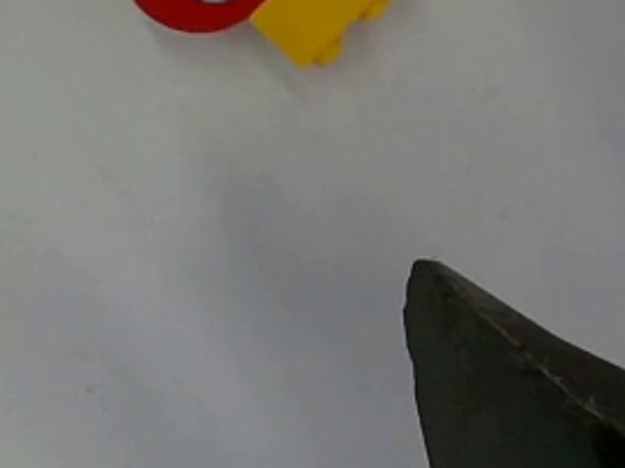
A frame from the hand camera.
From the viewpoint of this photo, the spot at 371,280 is 29.0 cm away.
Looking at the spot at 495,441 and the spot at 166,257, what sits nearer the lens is the spot at 495,441.
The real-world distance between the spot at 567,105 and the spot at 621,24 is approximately 2.7 cm.
